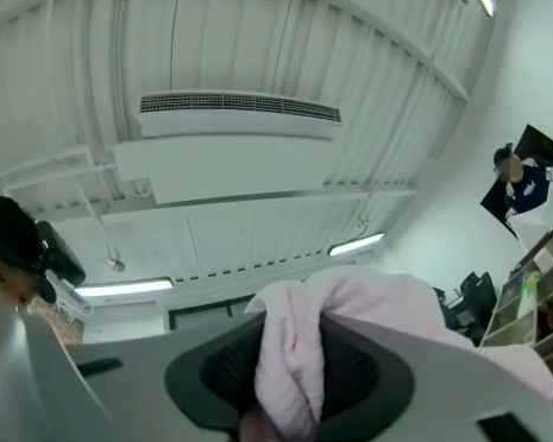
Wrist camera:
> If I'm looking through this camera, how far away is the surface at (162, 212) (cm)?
From where the picture was taken, the surface at (162, 212) is about 148 centimetres away.
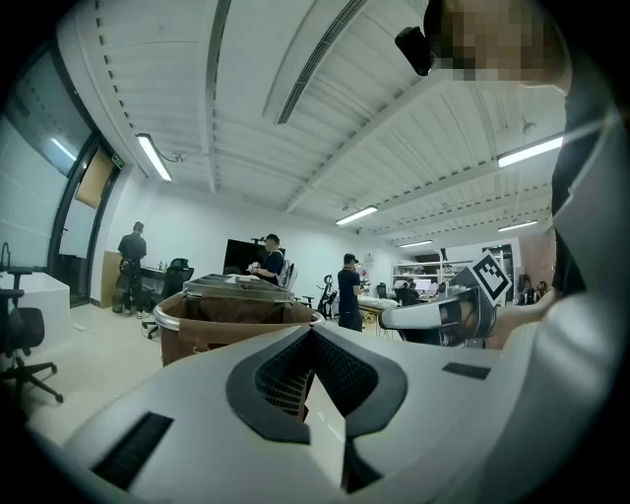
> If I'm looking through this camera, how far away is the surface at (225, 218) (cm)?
From where the picture was taken, the surface at (225, 218) is about 308 centimetres away.
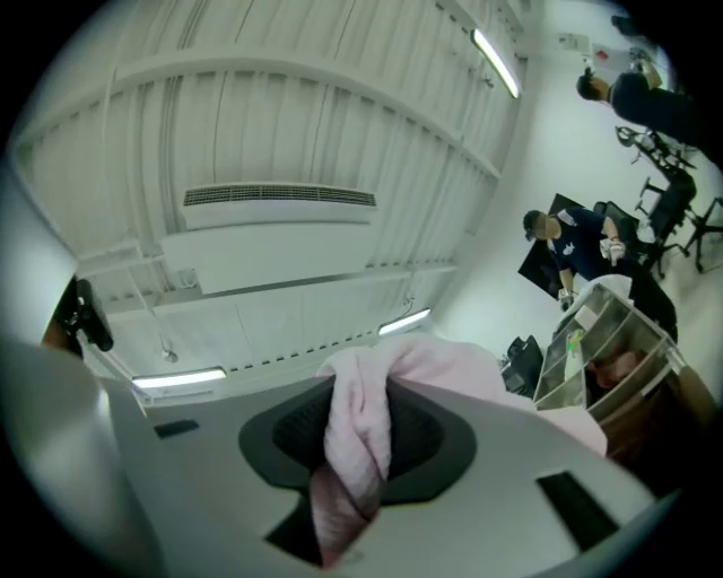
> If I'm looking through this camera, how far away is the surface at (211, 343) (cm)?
From where the picture was taken, the surface at (211, 343) is about 166 centimetres away.
